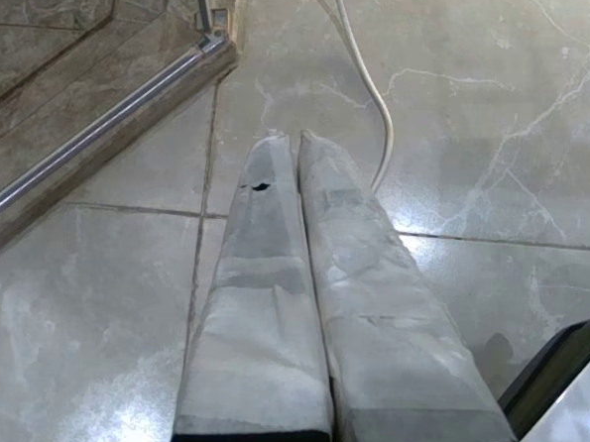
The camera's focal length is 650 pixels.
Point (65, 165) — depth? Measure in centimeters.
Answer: 59.8 cm
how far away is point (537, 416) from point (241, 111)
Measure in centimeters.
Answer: 40.4 cm
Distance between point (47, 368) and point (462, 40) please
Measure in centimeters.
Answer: 53.7 cm
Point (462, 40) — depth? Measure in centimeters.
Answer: 69.1 cm
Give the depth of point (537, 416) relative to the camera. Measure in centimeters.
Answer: 38.7 cm
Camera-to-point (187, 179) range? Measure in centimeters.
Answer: 63.9 cm
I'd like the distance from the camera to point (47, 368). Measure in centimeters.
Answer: 59.2 cm
